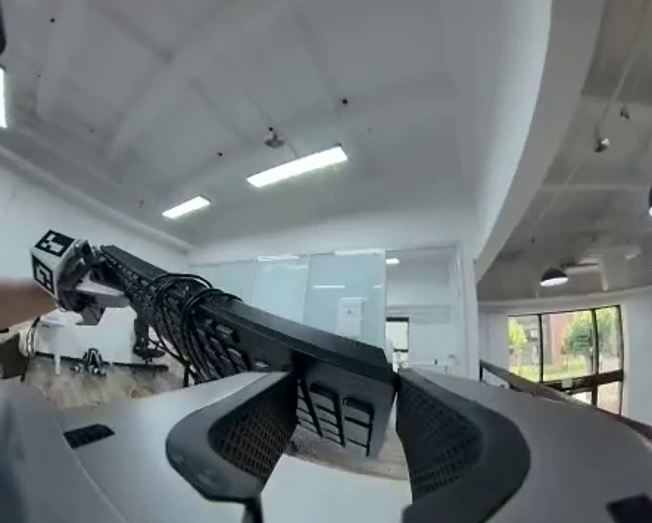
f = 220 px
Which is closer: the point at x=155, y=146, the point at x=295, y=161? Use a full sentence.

Between the point at x=155, y=146 and the point at x=295, y=161, the one closer to the camera is the point at x=295, y=161.

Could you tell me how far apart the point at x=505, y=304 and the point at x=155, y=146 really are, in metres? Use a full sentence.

Measured in 3D, the distance from the point at x=505, y=304 to the point at x=155, y=146 is 7.89 metres.

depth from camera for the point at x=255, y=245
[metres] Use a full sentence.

The picture puts the point at x=255, y=245 at a depth of 4.23 metres.

